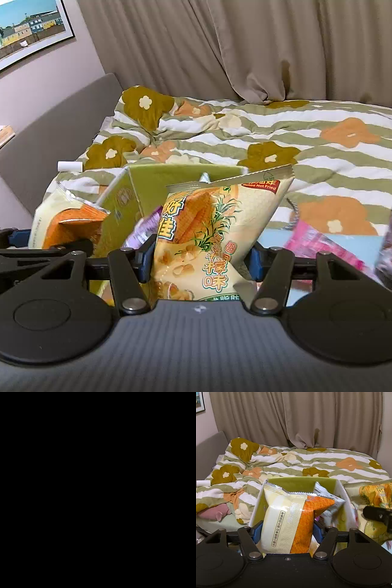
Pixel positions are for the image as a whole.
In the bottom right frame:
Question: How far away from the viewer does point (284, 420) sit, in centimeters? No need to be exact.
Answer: 107 centimeters

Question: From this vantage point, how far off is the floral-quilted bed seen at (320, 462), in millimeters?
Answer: 984 millimeters

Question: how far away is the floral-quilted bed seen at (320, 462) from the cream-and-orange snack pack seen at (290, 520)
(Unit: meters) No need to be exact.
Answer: 0.95 meters

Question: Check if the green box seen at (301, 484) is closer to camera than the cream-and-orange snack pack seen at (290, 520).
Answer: Nope

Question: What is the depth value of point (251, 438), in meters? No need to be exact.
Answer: 1.27 meters

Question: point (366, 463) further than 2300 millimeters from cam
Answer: Nope

